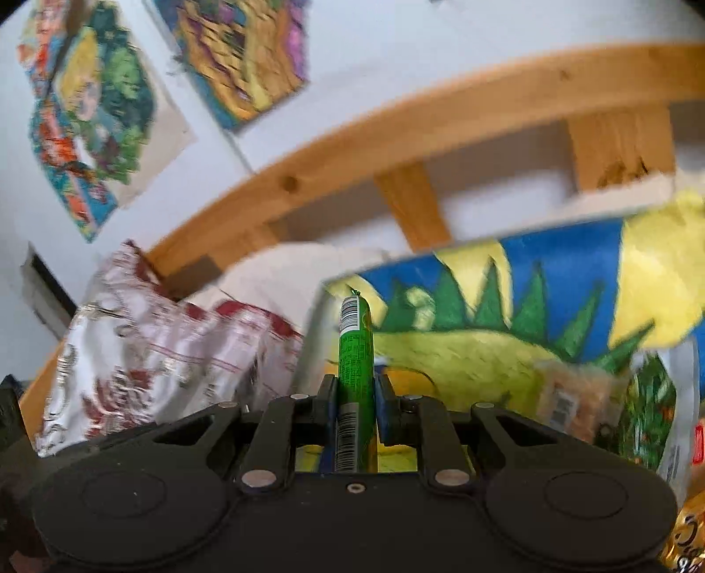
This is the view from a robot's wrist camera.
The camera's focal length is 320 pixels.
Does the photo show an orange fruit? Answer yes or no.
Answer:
No.
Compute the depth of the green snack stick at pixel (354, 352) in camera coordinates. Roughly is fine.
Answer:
Around 15 cm.
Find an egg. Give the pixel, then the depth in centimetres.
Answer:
Not in view.
